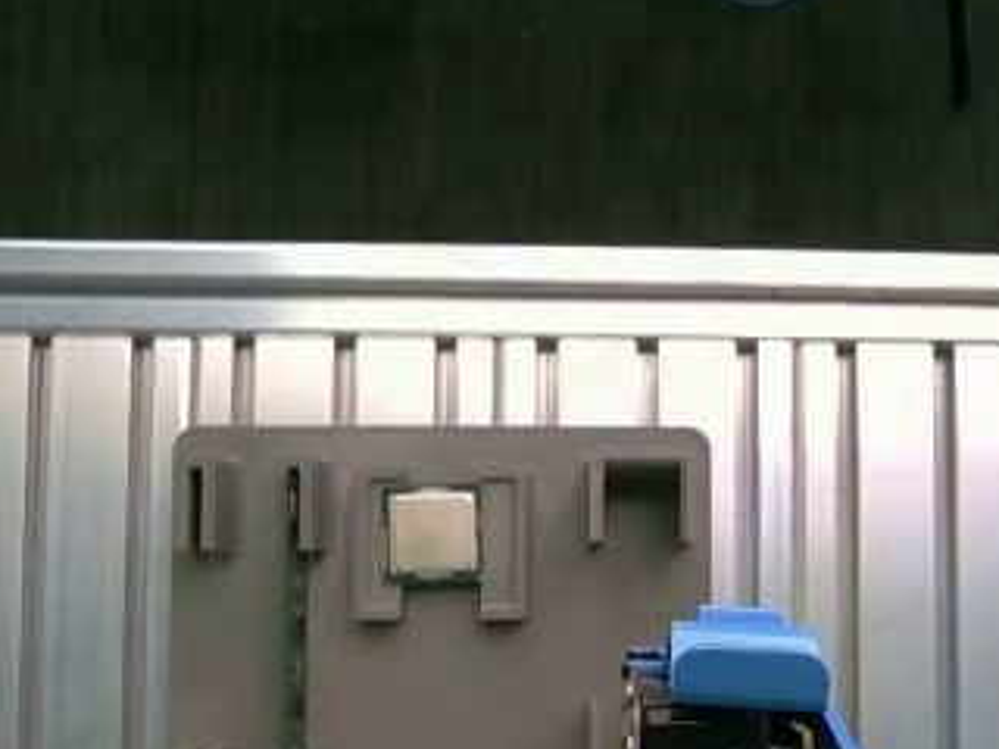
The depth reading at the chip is 463 mm.
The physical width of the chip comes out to 33 mm.
